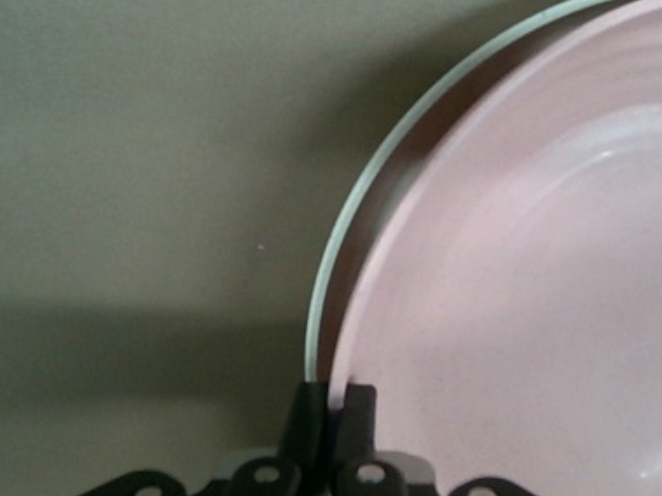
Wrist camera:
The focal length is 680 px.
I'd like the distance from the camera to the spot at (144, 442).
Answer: 8.0 in
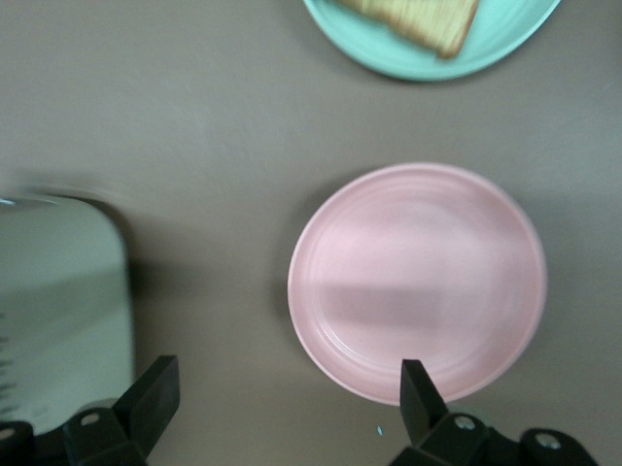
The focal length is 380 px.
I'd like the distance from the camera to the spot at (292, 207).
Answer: 12.3 in
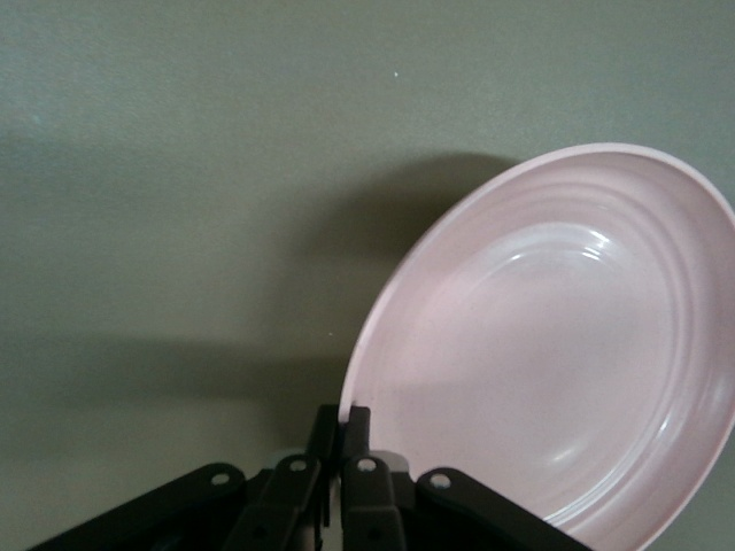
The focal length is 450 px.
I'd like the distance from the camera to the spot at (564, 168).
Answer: 6.3 in
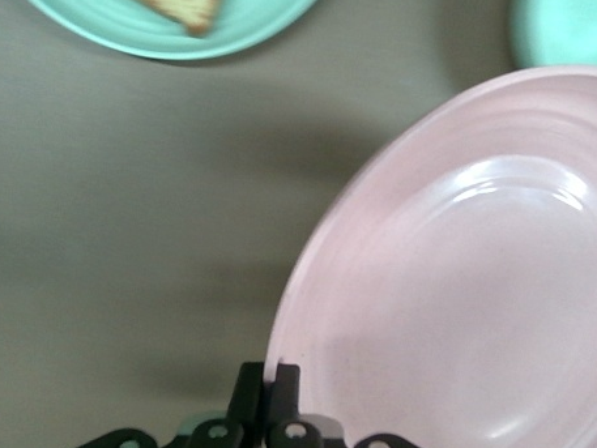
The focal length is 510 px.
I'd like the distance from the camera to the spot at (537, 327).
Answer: 7.7 in
